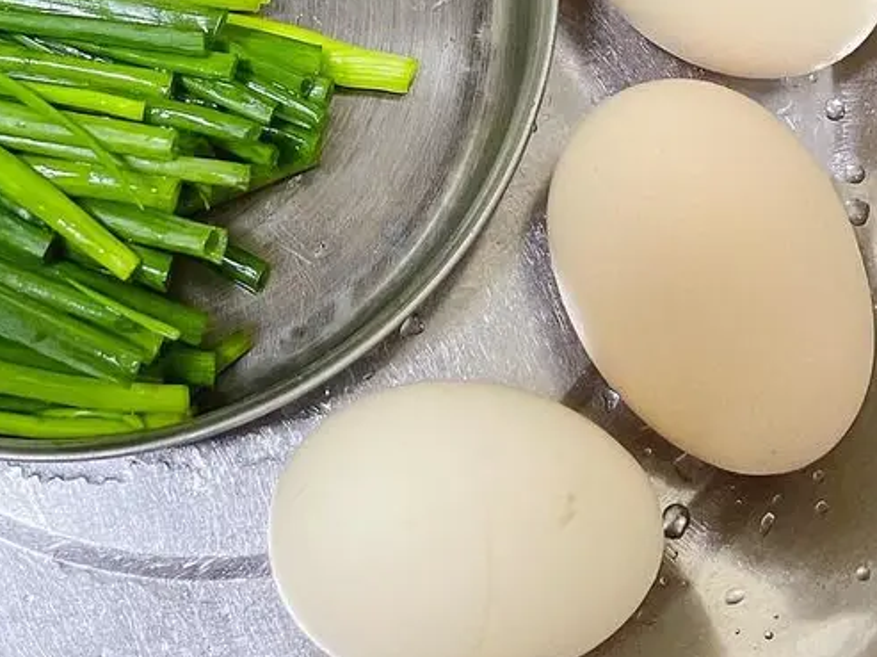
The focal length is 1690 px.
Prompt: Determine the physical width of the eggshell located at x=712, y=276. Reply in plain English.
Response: A grasp on the eggshell located at x=712, y=276 requires a jaw opening of about 41 mm.

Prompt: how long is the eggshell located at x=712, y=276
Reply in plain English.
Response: A ruler laid along the eggshell located at x=712, y=276 would read about 58 mm.

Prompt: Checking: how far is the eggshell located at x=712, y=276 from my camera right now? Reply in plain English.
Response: From the viewpoint of this photo, the eggshell located at x=712, y=276 is 232 mm away.

